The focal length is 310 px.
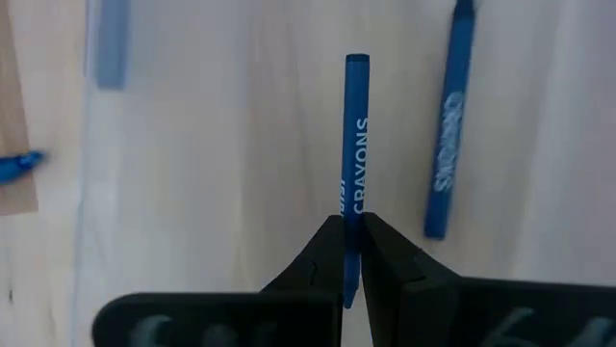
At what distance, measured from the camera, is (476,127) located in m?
0.110

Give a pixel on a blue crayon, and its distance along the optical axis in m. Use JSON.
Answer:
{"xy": [351, 135], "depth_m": 0.092}

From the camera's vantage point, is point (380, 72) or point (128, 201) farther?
point (128, 201)

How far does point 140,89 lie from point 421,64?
131 millimetres

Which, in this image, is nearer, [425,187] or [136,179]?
[425,187]

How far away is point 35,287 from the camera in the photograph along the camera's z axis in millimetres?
185

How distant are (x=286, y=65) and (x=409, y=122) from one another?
0.182 feet

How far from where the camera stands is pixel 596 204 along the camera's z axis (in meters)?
0.100

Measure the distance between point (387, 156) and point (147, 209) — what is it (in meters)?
0.120

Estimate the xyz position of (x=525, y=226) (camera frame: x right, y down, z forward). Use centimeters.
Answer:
(7.4, 1.8, 10.8)

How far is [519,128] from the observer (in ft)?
0.348

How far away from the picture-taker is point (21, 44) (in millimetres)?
176

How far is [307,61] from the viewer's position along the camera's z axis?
0.417 ft

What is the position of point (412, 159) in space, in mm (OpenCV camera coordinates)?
(38, -6, 118)

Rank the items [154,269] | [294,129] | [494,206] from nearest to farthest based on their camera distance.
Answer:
[494,206] < [294,129] < [154,269]

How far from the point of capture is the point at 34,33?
0.173 m

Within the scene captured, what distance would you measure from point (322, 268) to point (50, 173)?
0.617ft

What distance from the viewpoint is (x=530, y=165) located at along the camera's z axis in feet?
0.347
